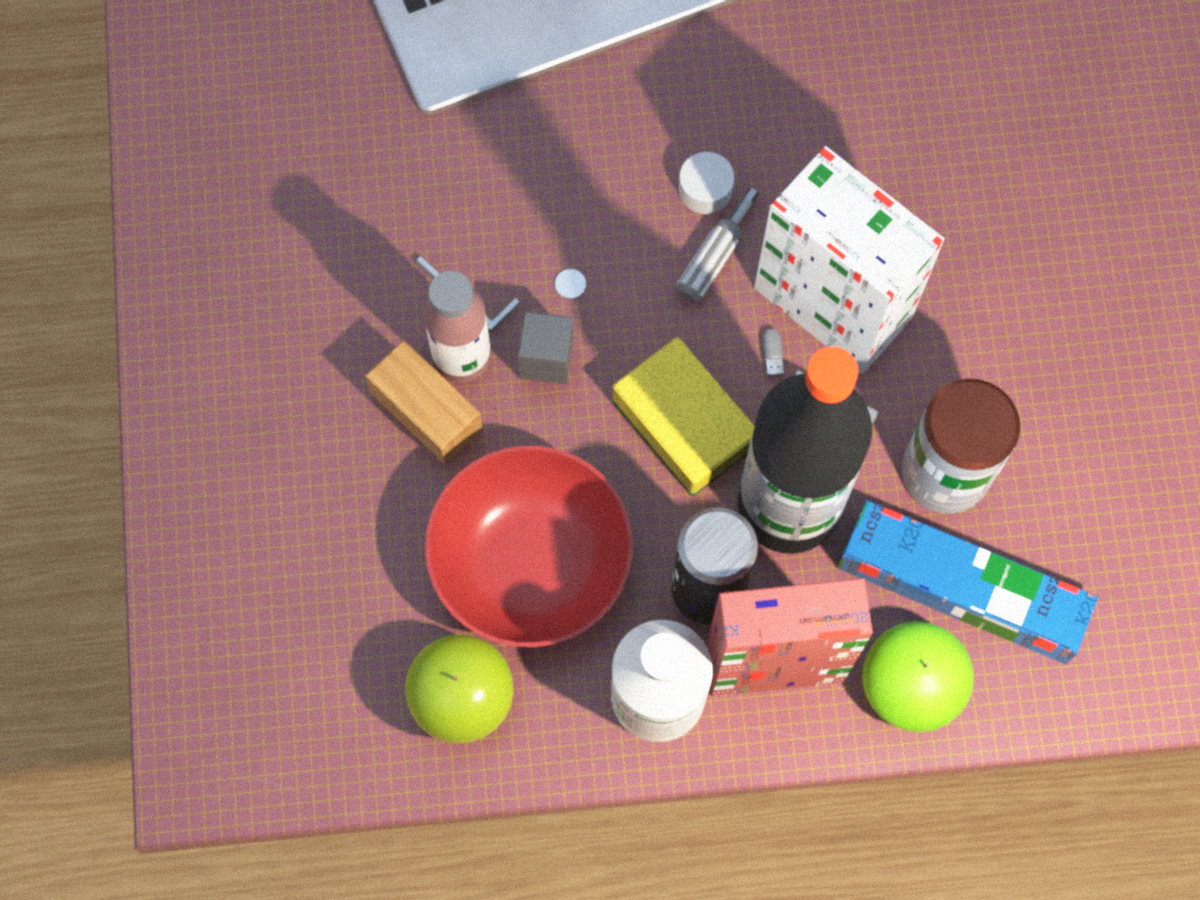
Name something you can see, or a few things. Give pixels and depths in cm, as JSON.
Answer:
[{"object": "can", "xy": [960, 445], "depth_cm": 147.1}, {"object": "box", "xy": [845, 258], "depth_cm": 147.0}]

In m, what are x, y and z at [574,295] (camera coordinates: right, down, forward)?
(-0.019, -0.117, 1.630)

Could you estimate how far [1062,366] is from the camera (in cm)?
161.7

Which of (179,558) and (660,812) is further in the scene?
(660,812)

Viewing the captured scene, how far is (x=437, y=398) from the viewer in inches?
61.55

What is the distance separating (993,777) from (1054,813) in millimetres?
68

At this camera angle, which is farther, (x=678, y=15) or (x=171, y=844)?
(x=678, y=15)

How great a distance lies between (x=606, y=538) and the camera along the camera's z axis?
1.557 metres

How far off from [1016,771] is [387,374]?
888 mm

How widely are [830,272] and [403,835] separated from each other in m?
0.872

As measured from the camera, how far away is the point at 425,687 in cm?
148.0

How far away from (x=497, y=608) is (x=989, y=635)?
35.5cm

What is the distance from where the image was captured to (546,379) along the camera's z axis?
160.4 cm

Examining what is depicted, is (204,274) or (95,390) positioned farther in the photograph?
(95,390)

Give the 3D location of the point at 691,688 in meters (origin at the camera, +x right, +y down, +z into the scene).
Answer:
(0.061, 0.158, 1.434)

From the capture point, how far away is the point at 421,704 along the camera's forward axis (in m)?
1.482

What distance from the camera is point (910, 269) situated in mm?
1468

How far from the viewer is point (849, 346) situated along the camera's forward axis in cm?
158.6
